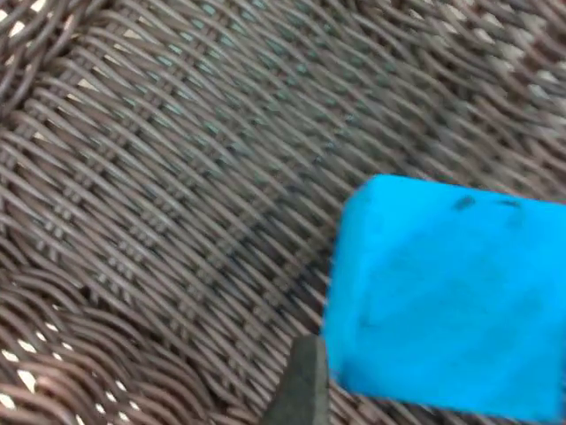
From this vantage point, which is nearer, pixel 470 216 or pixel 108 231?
pixel 470 216

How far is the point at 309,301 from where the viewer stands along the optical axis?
16.4cm

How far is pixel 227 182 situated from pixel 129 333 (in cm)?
5.3

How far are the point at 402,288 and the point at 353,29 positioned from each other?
0.312 feet

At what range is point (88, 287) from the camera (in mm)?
160

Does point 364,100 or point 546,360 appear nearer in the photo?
point 546,360

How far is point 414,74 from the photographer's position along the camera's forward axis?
0.567 feet

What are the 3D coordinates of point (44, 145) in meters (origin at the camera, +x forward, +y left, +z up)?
(0.163, 0.071, 0.025)

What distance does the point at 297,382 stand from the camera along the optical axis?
9.6 cm

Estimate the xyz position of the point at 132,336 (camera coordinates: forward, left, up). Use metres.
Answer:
(0.156, 0.043, -0.031)

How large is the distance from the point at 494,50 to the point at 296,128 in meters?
0.063

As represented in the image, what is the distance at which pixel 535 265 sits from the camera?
0.118 meters

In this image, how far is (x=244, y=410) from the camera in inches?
6.20

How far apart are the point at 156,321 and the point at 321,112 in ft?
0.270

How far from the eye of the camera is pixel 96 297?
15.9cm

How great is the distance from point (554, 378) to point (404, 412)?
56mm

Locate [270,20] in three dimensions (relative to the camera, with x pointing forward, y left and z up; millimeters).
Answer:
(172, 4, 66)

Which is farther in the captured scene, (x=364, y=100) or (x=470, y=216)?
(x=364, y=100)

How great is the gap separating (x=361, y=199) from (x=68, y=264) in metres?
0.090

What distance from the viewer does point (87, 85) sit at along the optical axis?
0.166m

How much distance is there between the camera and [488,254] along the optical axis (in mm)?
117
